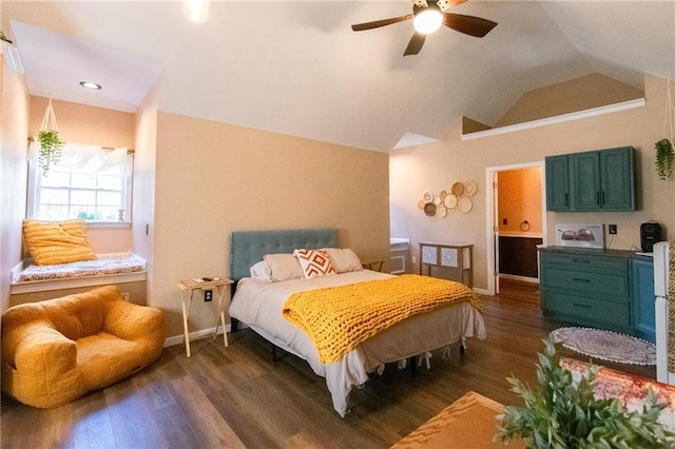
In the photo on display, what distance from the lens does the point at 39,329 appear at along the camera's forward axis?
7.43 ft

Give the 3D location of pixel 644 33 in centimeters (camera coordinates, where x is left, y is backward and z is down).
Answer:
(-261, -258, -162)

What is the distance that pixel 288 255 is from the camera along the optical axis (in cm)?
359

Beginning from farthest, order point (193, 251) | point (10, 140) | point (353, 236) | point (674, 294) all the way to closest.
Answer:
point (353, 236) → point (193, 251) → point (10, 140) → point (674, 294)

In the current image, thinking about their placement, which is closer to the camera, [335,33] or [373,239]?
[335,33]

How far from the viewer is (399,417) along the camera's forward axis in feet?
6.66

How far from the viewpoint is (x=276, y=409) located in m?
2.12

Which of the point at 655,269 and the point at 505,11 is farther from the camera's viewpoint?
the point at 505,11

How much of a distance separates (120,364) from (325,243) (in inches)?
103

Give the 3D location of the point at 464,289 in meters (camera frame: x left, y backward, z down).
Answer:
(-1.20, -2.86, 0.61)

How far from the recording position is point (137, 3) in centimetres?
237

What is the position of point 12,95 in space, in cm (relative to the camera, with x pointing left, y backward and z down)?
(267, -249, -106)

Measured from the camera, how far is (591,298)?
367 cm

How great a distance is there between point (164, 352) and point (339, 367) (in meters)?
2.05

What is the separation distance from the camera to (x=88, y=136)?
13.1ft

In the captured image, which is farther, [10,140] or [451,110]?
[451,110]

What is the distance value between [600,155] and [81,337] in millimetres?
6092

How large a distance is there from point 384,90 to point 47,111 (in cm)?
418

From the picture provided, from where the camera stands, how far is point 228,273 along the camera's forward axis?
3.61 m

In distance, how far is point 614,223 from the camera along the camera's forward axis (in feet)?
13.2

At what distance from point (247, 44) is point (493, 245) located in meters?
4.69

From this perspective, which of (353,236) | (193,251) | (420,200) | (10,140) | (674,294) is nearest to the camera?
(674,294)

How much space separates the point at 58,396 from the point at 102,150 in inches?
125
